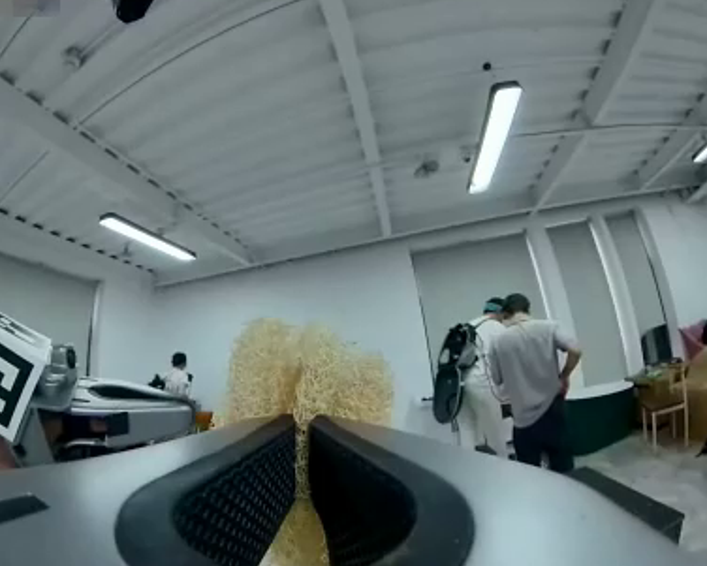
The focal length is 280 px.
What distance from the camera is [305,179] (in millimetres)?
2378

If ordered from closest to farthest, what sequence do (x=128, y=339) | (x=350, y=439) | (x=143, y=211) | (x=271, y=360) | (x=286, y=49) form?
(x=350, y=439), (x=271, y=360), (x=286, y=49), (x=143, y=211), (x=128, y=339)

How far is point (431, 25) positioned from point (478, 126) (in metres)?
1.015

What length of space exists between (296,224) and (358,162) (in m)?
1.133

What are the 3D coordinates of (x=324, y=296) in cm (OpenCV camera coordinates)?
(-34.8, 16.1, 340.8)

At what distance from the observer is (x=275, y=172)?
86.89 inches

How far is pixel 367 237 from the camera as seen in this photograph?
335.7 centimetres

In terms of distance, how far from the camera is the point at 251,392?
10.9 cm

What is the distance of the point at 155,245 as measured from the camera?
7.229ft

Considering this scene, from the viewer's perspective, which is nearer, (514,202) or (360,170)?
(360,170)

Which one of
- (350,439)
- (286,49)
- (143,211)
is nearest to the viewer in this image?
(350,439)

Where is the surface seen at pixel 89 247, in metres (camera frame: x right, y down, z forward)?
(-3.132, -0.414, 2.535)

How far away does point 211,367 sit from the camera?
3.313 meters

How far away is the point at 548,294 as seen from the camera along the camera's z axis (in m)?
3.162

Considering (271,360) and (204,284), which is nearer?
(271,360)

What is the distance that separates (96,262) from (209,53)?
3076 mm

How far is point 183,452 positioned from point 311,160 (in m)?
2.354

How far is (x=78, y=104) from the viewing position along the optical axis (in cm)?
107.5

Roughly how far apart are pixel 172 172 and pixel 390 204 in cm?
217.5

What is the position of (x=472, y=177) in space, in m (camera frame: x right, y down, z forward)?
(0.997, -0.854, 2.210)

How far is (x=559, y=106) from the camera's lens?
73.63 inches

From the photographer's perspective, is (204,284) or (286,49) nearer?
(286,49)

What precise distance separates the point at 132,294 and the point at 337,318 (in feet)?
9.389
